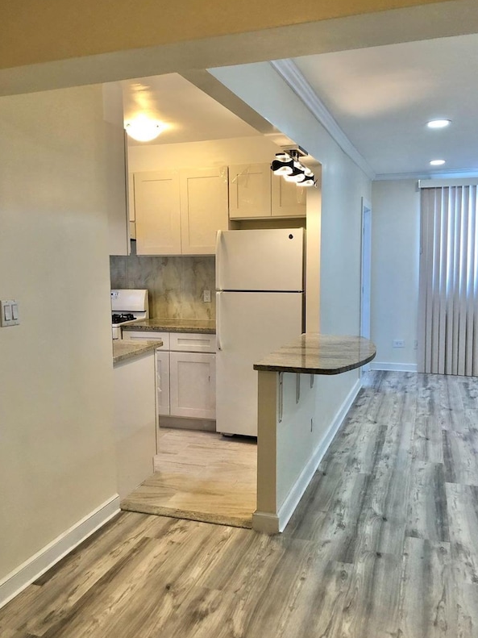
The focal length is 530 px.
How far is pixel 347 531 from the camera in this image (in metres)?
2.78

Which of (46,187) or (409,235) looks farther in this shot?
(409,235)

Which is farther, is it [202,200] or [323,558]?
[202,200]

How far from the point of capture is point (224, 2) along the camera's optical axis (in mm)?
1419

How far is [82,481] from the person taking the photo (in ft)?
8.64

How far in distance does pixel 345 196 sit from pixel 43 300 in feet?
10.7

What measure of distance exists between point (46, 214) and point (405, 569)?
7.43 feet

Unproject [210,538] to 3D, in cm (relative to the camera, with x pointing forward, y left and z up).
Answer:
(269, 14, -111)

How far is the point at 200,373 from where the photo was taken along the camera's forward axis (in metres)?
4.49

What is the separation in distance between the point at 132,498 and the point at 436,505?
178cm

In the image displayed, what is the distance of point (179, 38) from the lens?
4.82 ft

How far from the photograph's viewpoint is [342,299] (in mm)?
4806

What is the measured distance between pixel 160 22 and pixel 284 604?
7.03 feet

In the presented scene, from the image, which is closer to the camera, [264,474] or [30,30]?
[30,30]

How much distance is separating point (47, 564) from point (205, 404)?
2.24 m

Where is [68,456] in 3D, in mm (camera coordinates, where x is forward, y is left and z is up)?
(2517, 813, -656)

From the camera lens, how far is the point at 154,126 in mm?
3904

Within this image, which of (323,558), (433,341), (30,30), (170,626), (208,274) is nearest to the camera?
(30,30)

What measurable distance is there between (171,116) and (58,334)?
2.02 metres

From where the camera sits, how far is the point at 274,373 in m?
2.67

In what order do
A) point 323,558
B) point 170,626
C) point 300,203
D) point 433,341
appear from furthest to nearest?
1. point 433,341
2. point 300,203
3. point 323,558
4. point 170,626

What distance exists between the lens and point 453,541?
2.67m

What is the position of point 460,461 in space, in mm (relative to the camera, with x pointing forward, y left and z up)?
(3769, -1561, -1005)
